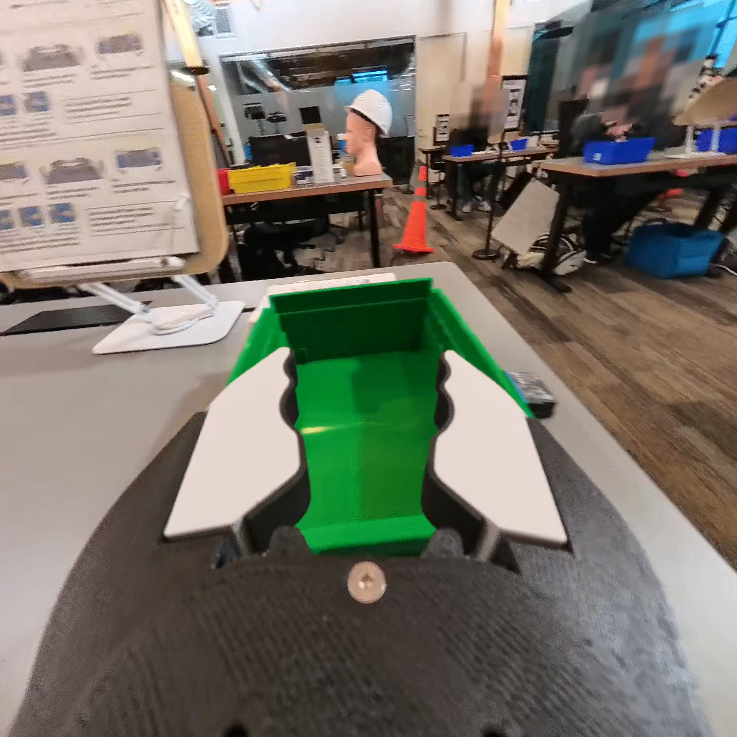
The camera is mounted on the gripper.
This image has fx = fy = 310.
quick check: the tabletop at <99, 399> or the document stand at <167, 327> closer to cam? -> tabletop
